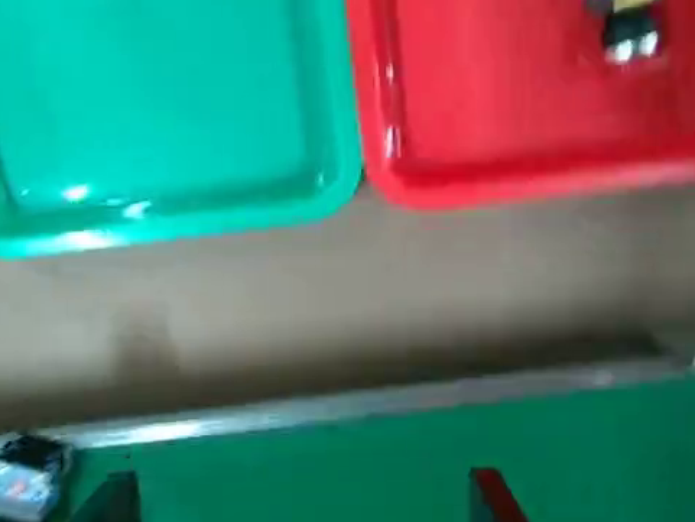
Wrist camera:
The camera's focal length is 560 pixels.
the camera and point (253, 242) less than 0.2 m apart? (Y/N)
N
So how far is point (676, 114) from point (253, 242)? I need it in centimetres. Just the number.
28
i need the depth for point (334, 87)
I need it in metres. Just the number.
0.33
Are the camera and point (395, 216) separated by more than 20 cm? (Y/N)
Y
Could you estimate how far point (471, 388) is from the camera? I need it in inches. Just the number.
13
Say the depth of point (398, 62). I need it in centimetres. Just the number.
35
